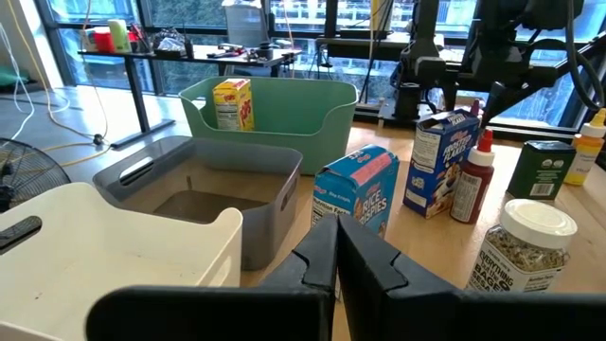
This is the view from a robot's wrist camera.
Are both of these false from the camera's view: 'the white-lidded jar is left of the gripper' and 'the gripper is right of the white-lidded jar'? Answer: Yes
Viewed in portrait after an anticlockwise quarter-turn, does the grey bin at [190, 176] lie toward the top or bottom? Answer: Bottom
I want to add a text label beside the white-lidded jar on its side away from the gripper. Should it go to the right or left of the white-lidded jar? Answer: Right
